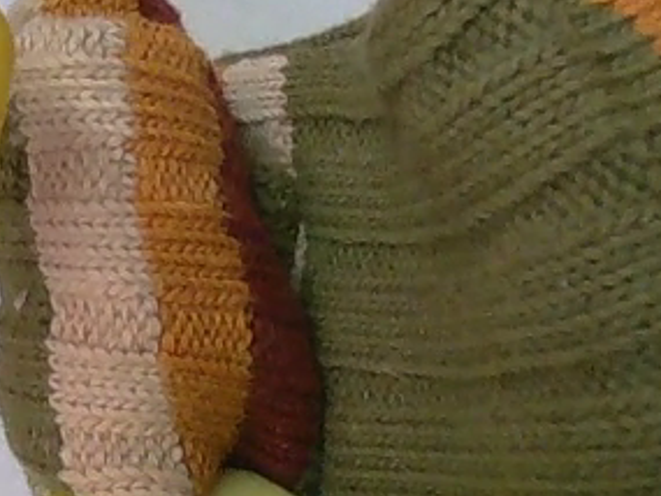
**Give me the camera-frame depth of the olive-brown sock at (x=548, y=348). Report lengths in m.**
approx. 0.078 m

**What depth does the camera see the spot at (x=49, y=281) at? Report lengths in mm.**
approx. 77 mm

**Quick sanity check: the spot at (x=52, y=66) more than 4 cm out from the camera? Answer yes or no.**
yes

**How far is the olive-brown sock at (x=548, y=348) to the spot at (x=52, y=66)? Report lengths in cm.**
approx. 4.8 cm

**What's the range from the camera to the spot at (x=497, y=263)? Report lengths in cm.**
approx. 8.1 cm

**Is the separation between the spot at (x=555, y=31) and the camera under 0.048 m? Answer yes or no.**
no

